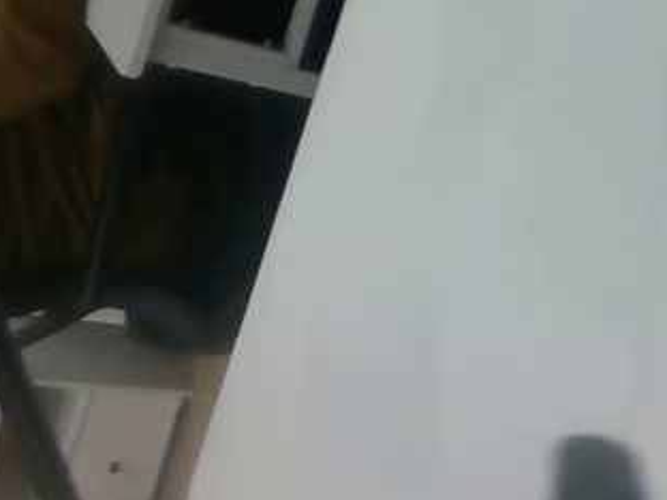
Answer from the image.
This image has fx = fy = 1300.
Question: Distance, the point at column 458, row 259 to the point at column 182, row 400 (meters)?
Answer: 3.23 meters

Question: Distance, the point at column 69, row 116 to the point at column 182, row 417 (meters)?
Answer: 1.97 meters

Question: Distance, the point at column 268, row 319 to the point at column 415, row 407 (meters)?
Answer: 0.16 meters

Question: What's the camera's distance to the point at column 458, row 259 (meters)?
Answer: 0.50 meters

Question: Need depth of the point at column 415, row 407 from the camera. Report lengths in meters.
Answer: 0.51 meters

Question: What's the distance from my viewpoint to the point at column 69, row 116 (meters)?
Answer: 1.85 meters

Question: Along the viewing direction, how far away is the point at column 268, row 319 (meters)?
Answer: 0.66 meters

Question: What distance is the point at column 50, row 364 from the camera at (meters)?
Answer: 3.62 meters

